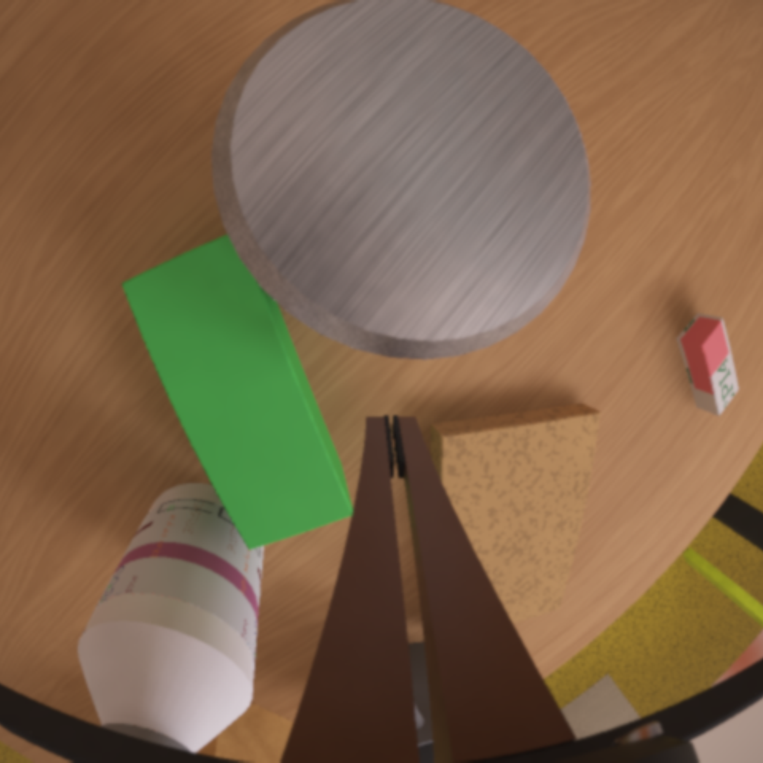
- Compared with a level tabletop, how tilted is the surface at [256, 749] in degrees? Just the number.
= 90
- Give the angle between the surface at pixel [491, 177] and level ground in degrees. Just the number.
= 0
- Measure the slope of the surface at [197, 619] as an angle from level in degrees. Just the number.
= 90
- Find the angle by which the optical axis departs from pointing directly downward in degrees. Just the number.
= 18
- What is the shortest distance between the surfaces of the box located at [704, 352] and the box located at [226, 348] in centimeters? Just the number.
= 21.5
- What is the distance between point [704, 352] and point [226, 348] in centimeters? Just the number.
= 25.2
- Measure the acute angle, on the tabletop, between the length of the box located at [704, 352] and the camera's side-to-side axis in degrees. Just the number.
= 53
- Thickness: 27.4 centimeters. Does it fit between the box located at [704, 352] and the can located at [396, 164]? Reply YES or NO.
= NO
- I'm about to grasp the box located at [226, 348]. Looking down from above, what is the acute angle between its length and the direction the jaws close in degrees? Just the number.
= 70
